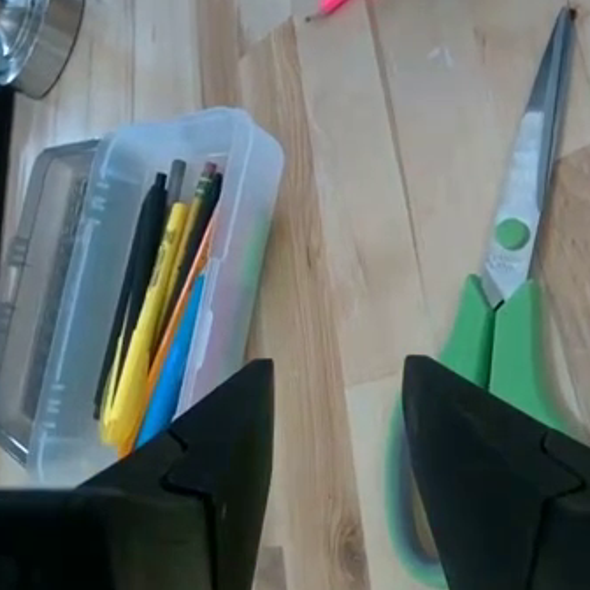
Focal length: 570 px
TCP to the box seen at x=244, y=150, side/vertical/depth components?
Answer:
31 mm to the left, then 25 mm up, then 169 mm forward
Along the gripper's pointing direction, how far is the fingertip plane from the green-handled scissors seen at x=494, y=345?
Answer:
72 mm
Looking at the image, does the green-handled scissors seen at x=494, y=345 sit to the right of the end effector?
Answer:
yep
